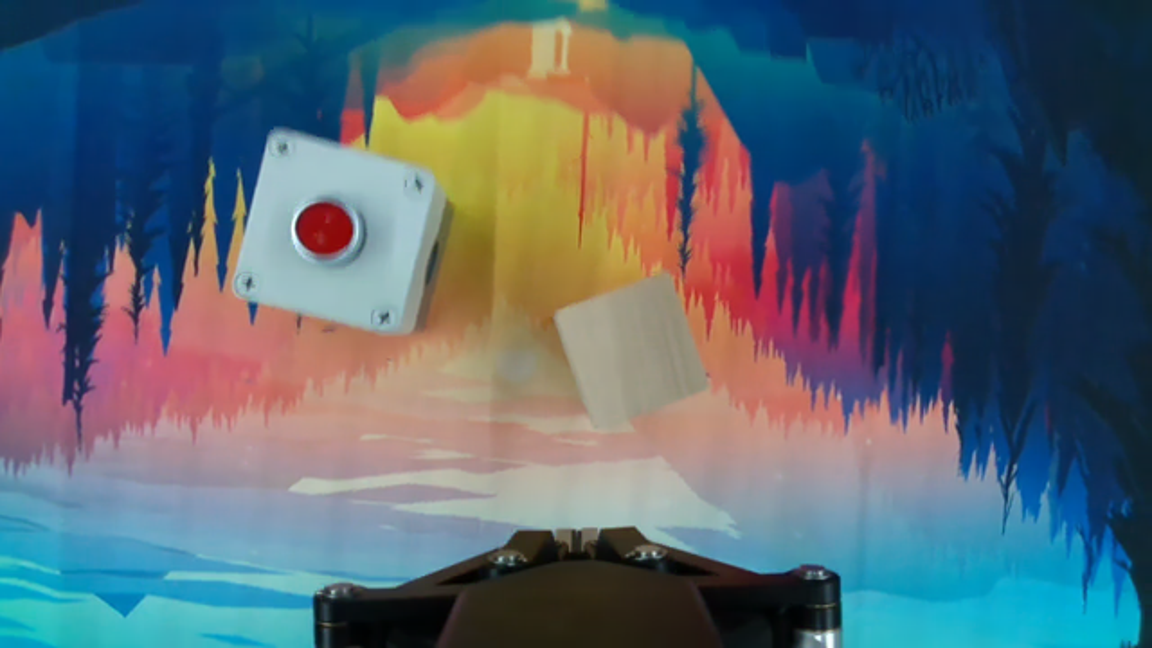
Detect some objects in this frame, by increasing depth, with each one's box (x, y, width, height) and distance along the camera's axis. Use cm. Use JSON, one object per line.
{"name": "white red button box", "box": [232, 130, 216, 205], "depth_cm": 34.0}
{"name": "wooden block", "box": [554, 274, 153, 154], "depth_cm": 38.7}

